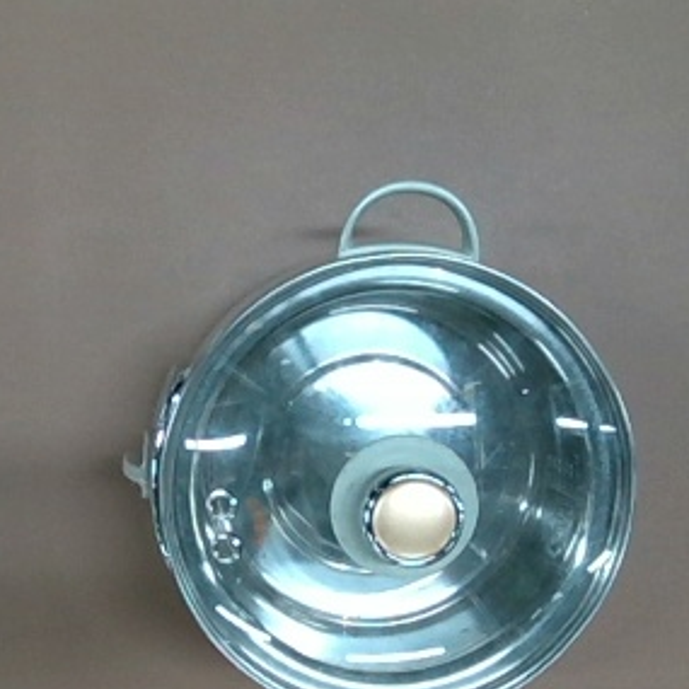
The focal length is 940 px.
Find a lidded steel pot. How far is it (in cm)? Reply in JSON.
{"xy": [390, 513], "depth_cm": 42.3}
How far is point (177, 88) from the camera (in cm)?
56.6
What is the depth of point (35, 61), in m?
0.562
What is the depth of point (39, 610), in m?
0.612
